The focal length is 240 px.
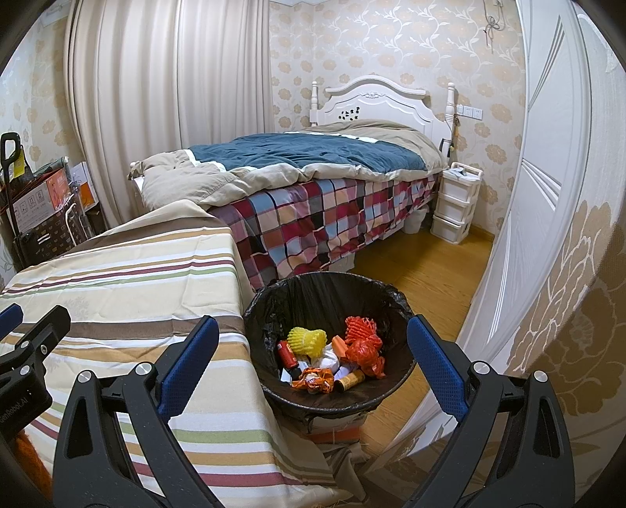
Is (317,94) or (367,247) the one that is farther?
(317,94)

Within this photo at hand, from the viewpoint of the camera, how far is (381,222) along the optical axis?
1.18m

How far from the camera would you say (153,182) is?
2.269 feet

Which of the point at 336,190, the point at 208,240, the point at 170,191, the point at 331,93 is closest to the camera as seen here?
the point at 208,240

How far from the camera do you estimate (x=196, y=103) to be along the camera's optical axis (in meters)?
1.69

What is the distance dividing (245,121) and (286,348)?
2.44 meters

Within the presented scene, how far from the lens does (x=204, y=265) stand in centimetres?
34.7

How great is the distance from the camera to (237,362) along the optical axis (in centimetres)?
21.3

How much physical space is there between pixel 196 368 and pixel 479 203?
2.20 metres

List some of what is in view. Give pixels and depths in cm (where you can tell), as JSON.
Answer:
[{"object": "striped table", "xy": [128, 281], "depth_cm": 30.8}, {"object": "black-lined trash bin", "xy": [270, 309], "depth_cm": 40.4}, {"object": "yellow foam net", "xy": [306, 339]}, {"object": "bed", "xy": [313, 187], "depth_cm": 79.7}, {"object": "white door", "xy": [540, 219]}]

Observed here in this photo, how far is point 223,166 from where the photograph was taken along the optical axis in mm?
766

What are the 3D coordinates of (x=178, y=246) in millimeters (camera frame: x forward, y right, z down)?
(397, -251, -10)

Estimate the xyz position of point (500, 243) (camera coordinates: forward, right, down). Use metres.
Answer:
(0.806, 0.799, -0.037)

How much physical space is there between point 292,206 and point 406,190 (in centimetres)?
85.7

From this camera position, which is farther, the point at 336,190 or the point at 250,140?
the point at 250,140

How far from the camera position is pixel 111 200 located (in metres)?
1.46

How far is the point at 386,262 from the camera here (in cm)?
146.7

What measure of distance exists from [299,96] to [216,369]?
2.92 metres
